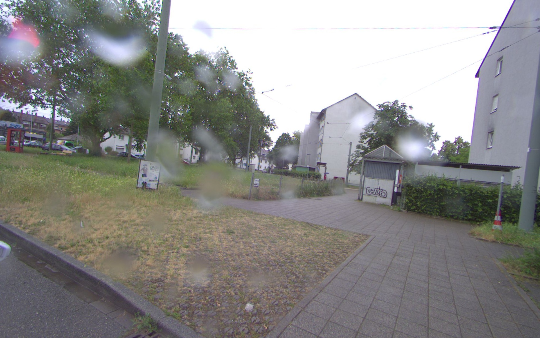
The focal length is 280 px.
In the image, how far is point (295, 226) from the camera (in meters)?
7.31

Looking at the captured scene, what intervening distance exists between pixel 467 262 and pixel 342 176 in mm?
50159

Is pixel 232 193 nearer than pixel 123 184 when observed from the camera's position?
No

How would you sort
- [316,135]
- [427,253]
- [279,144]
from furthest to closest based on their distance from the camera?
[279,144], [316,135], [427,253]

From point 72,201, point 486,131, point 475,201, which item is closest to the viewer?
point 72,201

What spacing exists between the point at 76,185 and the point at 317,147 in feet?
192

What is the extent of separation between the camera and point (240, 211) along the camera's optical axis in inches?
339

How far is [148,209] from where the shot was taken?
7.17 meters

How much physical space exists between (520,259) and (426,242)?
176 cm

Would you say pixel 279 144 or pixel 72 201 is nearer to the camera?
pixel 72 201

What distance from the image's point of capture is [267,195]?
13.0 metres

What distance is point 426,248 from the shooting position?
637 centimetres

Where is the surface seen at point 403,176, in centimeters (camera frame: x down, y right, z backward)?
(1, 622, -1309)

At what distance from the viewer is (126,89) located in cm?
2123

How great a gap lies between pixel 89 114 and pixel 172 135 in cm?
1449

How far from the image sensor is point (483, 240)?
25.7 ft

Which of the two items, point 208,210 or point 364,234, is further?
point 208,210

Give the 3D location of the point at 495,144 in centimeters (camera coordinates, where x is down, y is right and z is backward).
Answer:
(-222, 1603, -1982)

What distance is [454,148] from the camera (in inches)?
2786

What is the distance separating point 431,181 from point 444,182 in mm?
525

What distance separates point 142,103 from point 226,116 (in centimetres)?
1167

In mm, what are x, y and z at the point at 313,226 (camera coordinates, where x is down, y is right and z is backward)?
(1307, 1166, -7629)

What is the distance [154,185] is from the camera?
363 inches
